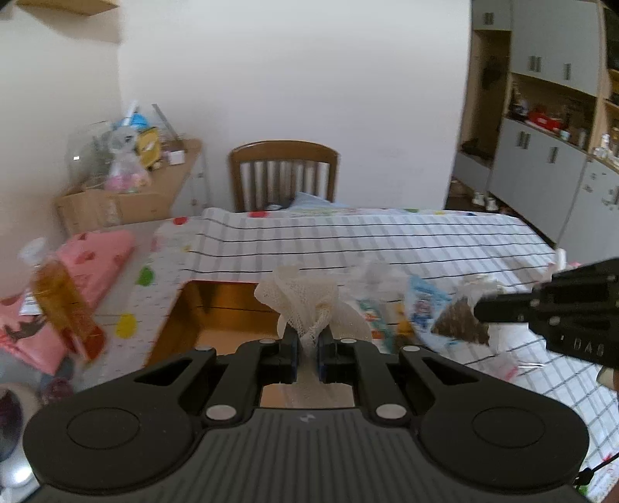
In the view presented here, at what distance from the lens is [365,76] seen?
106.0cm

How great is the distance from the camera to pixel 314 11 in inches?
33.82

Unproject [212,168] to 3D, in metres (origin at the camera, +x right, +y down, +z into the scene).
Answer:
(-0.415, -0.392, 1.194)

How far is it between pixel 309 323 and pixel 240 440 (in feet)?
0.28

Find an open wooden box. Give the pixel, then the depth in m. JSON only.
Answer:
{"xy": [217, 306], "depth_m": 0.402}

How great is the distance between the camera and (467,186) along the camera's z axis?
8.989 feet

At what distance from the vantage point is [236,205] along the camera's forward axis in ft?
4.17

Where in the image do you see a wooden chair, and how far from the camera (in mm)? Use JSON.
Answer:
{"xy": [282, 174], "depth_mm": 1215}

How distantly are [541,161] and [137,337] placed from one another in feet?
8.82

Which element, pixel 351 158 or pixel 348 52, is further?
pixel 351 158

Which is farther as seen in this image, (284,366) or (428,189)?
(428,189)

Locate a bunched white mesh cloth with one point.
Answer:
(298,294)

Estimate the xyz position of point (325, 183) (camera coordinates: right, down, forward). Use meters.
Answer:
(0.077, -0.318, 1.216)

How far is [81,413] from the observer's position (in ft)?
0.15

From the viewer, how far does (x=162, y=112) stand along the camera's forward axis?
99.4 cm

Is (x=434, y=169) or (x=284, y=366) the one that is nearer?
(x=284, y=366)

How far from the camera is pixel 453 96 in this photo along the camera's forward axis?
1.15 metres

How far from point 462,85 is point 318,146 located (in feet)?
2.79

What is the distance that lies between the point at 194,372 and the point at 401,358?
0.215ft

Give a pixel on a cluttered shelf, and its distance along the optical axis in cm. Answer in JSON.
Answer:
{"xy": [128, 166], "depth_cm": 64.8}

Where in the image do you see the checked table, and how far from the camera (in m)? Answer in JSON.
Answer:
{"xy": [387, 240], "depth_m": 0.591}

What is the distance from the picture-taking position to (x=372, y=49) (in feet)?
3.25
